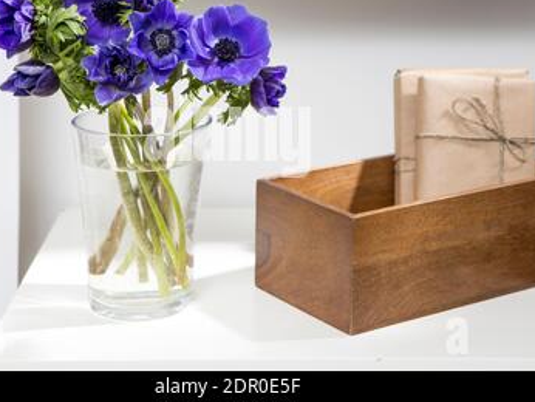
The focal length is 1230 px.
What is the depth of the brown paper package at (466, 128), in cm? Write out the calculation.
Edge pixels: (394, 136), (534, 136)
Physical size ≈ 12.7 cm
Size in pixels = 534 - 394 = 140 px
Depth = focal length · physical size / size in pixels = 1230 · 12.7 / 140 = 111.6 cm
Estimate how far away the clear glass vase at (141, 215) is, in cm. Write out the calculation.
Edge pixels: (104, 116), (105, 317)
Physical size ≈ 16.0 cm
Size in pixels = √((105 - 104)² + (317 - 116)²) = 201 px
Depth = focal length · physical size / size in pixels = 1230 · 16.0 / 201 = 97.9 cm
